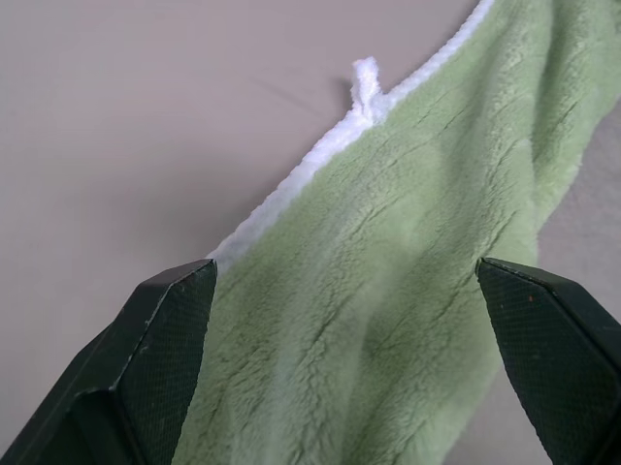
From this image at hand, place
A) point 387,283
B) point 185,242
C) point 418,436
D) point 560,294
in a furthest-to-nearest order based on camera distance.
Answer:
point 185,242
point 387,283
point 418,436
point 560,294

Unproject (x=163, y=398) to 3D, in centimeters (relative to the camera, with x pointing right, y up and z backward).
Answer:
(-2.7, -3.0, -6.9)

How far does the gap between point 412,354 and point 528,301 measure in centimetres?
3.4

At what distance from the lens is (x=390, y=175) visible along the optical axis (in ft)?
0.45

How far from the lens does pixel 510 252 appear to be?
0.372ft

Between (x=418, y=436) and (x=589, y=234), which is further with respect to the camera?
(x=589, y=234)

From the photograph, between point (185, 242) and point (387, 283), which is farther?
point (185, 242)

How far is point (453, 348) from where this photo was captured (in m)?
0.10

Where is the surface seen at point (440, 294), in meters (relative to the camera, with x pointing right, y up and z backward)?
(0.038, -0.018, -0.112)

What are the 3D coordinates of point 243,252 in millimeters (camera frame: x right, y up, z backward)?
(-21, -6, -123)

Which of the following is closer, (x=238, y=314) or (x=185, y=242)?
(x=238, y=314)

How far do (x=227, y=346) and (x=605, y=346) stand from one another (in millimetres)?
86

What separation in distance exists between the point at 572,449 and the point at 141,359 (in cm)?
7.6

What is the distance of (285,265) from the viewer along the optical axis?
4.87 inches

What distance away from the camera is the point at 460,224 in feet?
0.41

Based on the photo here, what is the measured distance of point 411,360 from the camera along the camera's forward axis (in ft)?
0.33

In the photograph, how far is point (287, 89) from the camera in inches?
7.98

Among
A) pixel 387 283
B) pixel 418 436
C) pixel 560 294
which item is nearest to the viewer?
pixel 560 294

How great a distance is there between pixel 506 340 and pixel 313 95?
0.15 m

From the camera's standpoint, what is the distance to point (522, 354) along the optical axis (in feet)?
0.27

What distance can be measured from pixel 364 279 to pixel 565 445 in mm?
61

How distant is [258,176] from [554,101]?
125mm

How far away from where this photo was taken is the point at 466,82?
0.18m
